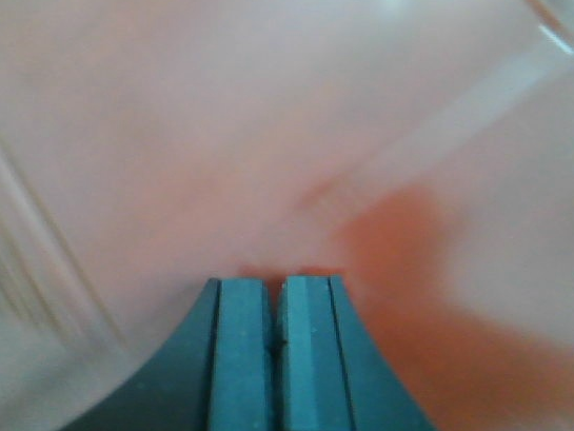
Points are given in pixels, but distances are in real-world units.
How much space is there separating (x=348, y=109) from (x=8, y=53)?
0.314 feet

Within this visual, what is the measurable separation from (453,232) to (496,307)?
19 mm

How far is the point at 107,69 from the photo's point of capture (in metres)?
0.14

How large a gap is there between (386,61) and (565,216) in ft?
0.18

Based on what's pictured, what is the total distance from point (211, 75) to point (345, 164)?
0.04 m

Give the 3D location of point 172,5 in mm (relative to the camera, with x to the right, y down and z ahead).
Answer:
(-31, -56, 136)

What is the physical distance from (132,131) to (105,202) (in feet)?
0.07

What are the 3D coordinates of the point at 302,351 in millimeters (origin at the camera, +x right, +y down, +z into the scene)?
(3, 22, 88)

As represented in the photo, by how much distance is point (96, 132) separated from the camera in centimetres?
13.7

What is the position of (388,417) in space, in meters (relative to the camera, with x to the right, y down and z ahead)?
(0.013, 0.026, 0.071)

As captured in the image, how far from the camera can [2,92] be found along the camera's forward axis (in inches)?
5.59

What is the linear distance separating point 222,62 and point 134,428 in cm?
9.6

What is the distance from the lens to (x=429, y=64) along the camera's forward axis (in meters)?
0.13

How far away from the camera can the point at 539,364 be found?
0.387 feet

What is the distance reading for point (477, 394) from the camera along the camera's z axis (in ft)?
0.39

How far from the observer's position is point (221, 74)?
0.13m

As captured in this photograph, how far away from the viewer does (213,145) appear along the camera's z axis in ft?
0.43

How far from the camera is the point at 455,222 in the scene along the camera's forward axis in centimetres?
12.3
